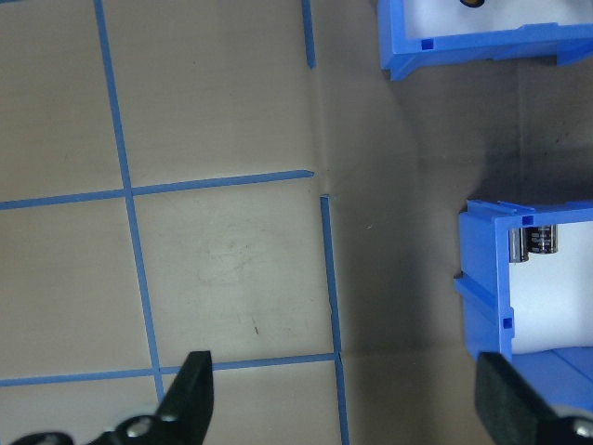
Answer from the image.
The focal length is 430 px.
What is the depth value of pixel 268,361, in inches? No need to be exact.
22 inches.
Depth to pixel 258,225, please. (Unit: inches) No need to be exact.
21 inches.
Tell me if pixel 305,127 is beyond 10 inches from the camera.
Yes.
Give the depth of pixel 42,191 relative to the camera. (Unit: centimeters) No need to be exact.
54 centimeters.
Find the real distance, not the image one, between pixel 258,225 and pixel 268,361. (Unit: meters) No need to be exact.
0.18 meters.
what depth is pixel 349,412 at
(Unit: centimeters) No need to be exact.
57 centimeters.
